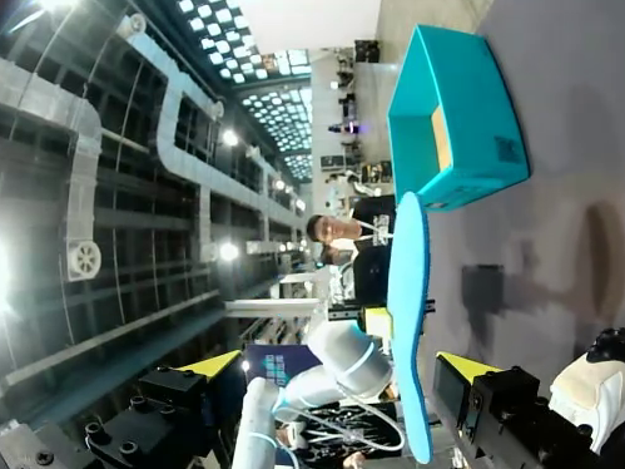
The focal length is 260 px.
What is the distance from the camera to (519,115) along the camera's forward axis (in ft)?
0.96

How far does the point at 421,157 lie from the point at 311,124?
7.10 m

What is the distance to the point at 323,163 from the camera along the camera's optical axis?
703.6 centimetres

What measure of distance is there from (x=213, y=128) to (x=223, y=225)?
8.955ft

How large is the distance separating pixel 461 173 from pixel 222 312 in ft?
22.62

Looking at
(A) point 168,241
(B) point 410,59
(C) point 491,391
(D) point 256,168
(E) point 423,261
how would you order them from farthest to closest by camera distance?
(D) point 256,168 → (A) point 168,241 → (B) point 410,59 → (E) point 423,261 → (C) point 491,391

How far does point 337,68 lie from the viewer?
251.97 inches

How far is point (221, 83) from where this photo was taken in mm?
6414

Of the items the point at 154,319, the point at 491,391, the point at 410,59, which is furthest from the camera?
the point at 154,319

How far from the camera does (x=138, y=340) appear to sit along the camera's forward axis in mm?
4278

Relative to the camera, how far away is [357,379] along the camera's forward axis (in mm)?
433

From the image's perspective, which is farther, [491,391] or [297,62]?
[297,62]

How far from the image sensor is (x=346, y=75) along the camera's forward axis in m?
6.44

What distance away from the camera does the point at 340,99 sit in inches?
264.55

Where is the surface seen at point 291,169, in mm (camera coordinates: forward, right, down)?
(7751, -656, -1935)

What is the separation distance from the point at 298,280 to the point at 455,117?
6871mm

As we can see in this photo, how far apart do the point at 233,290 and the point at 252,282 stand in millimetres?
579

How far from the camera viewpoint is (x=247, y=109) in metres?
7.29

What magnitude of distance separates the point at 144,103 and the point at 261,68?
3404mm

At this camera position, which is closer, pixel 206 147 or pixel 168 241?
pixel 168 241

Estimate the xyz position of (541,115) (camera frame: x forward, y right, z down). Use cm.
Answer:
(23.8, 31.3, -18.2)

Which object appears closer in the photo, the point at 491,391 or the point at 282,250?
the point at 491,391

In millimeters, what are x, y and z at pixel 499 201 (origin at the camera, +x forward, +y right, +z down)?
(389, 334, -69)
